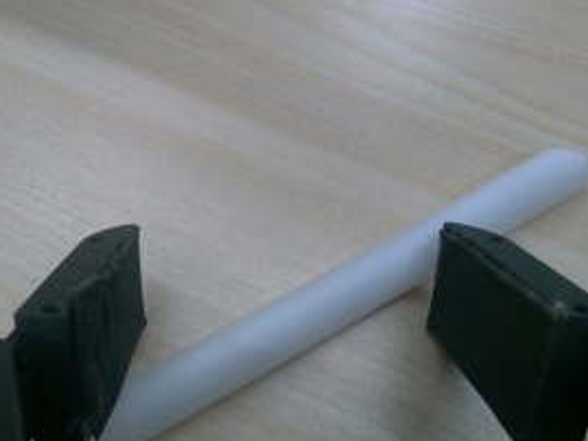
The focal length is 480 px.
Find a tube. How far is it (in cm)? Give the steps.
Location: (328, 295)
Edge pixels: (297, 289), (325, 338)
Size in pixels = √((325 − 297)² + (338 − 289)²) = 56 px
Real size ≈ 1.2 cm
Distance from the camera = focal length × real size ÷ size in pixels = 480 × 1.2 ÷ 56 = 10.3 cm
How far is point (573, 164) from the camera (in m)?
0.118
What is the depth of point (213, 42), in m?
0.142
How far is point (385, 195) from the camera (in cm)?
12.0
